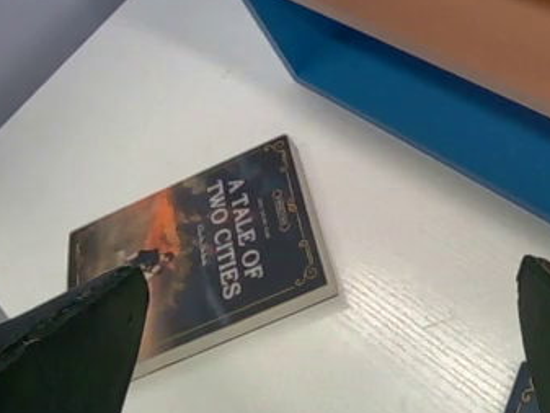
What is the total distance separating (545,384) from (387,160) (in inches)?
14.87

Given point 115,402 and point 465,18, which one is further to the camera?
point 465,18

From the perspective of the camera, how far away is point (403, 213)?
464 mm

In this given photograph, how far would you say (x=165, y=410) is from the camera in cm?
47.2

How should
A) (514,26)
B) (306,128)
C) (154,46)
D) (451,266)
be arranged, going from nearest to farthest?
(514,26)
(451,266)
(306,128)
(154,46)

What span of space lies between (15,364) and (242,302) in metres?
0.366

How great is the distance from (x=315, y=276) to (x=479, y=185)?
0.439 ft

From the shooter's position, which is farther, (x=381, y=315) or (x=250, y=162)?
(x=250, y=162)

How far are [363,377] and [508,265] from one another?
4.76 inches

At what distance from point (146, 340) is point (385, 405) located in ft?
0.596

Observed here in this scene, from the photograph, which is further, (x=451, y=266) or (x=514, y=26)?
(x=451, y=266)

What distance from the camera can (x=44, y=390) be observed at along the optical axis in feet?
0.345

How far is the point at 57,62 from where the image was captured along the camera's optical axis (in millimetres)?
766

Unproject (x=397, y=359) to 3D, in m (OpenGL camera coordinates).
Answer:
(0.080, -0.100, -0.414)

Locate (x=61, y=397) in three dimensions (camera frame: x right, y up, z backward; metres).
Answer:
(-0.035, -0.031, -0.111)

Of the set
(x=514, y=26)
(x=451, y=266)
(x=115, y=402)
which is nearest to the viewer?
(x=115, y=402)

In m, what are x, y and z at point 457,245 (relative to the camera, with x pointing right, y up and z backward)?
(0.126, -0.027, -0.434)

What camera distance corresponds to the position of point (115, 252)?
53.7 centimetres

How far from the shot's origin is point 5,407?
94mm

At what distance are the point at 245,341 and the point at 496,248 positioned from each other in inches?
7.45

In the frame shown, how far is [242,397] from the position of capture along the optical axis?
0.450 meters

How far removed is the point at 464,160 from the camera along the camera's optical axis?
45.4 cm

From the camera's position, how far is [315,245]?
454 millimetres
